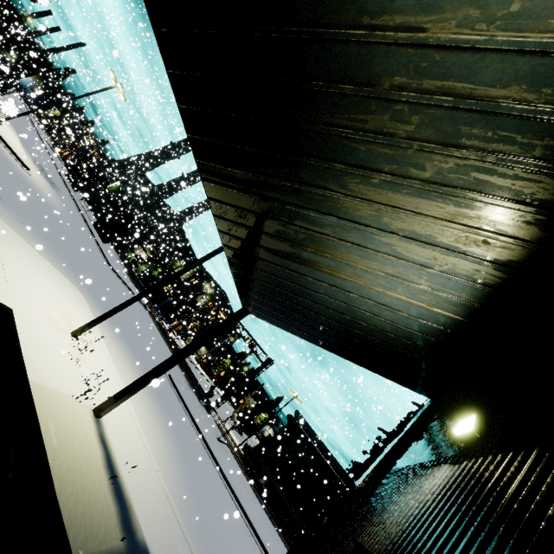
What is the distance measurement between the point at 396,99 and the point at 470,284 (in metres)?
2.96

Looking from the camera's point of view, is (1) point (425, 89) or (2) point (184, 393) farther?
(2) point (184, 393)

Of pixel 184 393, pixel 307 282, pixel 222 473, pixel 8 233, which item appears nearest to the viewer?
pixel 307 282

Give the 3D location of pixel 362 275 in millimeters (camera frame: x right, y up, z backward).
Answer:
(1664, 25, -5406)

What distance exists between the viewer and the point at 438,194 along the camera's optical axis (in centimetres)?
356

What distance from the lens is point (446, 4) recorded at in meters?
2.37

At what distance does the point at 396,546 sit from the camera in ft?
9.07

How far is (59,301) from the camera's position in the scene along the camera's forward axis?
1068cm

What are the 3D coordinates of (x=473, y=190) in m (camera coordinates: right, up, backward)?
(2.36, 1.04, -3.31)

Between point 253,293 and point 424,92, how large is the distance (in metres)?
6.45

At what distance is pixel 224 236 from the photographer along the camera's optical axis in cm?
687

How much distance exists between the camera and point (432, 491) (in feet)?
10.3

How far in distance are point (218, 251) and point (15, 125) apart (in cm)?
3790

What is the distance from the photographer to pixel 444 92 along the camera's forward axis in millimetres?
2793

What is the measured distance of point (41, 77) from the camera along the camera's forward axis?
262 feet

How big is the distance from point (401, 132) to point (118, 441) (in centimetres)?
1025

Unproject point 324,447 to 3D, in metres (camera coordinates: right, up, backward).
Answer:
(7.94, -28.63, -46.62)

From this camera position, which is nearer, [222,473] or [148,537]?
[148,537]

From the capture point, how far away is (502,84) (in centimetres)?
255

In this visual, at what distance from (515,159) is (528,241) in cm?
114

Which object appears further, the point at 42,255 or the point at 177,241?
the point at 177,241

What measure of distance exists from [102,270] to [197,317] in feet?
148

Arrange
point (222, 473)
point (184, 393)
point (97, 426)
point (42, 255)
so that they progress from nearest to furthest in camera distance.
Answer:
point (97, 426), point (42, 255), point (222, 473), point (184, 393)
